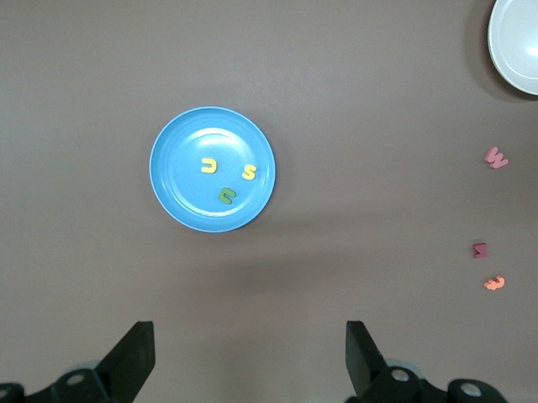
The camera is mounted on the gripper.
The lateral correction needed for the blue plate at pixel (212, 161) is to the left.
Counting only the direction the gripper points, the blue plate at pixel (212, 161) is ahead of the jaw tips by 368 millimetres.
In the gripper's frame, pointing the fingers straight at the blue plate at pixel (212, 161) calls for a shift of 86 millimetres left and 100 millimetres up.
